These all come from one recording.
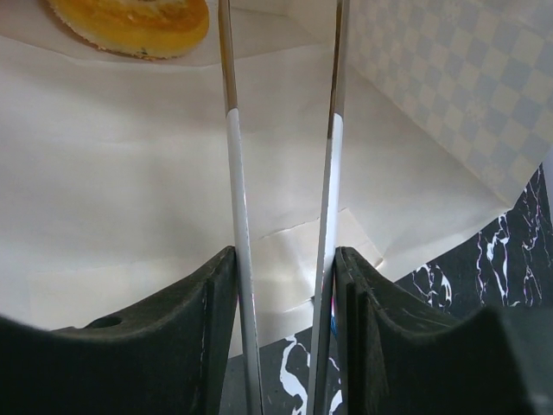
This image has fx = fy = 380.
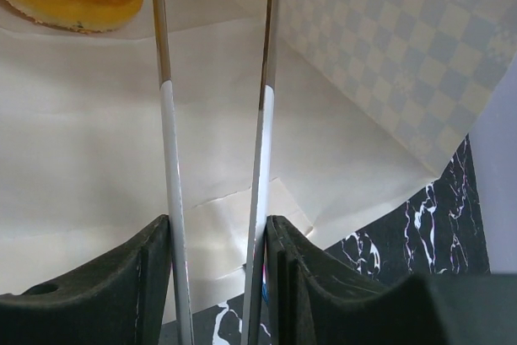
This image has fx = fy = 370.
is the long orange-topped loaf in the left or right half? Left.
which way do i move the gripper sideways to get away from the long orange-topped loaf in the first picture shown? Right.
